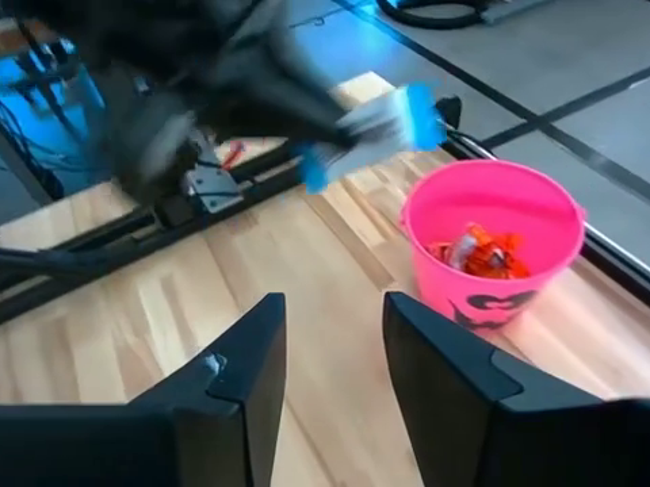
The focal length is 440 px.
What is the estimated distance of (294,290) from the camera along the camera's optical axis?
49.8 centimetres

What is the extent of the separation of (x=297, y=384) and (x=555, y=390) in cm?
38.5

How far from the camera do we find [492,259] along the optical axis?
417mm

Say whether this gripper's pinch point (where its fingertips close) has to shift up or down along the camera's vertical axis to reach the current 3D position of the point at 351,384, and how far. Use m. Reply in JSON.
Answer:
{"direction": "down", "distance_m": 0.116}

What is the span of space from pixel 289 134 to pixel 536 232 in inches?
11.44

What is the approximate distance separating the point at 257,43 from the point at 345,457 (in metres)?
0.331

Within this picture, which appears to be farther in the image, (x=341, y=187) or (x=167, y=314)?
(x=341, y=187)

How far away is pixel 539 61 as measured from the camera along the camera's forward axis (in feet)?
7.372

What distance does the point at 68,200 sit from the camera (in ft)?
2.107

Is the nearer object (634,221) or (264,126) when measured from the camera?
(264,126)

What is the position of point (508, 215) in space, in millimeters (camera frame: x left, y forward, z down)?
(-183, 450, -28)

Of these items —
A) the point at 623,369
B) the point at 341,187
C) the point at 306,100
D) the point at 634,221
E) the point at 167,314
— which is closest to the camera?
the point at 306,100

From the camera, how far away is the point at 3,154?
1344mm

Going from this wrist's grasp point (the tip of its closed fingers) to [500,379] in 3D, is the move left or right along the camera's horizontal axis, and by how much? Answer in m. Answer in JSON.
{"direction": "right", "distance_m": 0.021}

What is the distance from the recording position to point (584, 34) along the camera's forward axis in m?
2.365

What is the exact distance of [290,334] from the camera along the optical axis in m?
0.462

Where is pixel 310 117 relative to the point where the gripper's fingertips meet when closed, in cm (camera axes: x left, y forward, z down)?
(1.3, 12.0, -8.4)

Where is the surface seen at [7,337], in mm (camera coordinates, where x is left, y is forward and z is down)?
(372, 495, 110)

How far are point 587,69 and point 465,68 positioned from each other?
0.559 metres

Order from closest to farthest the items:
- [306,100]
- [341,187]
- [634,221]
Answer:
[306,100]
[341,187]
[634,221]

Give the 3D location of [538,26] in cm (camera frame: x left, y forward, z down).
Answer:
(-117.9, 247.4, -120.4)

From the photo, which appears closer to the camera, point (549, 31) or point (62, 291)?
point (62, 291)

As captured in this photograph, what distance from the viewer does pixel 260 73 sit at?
215 millimetres

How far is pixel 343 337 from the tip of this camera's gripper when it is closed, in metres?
0.353

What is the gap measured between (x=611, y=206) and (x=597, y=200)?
4.6cm

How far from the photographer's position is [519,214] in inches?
17.36

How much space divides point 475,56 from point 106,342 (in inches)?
94.40
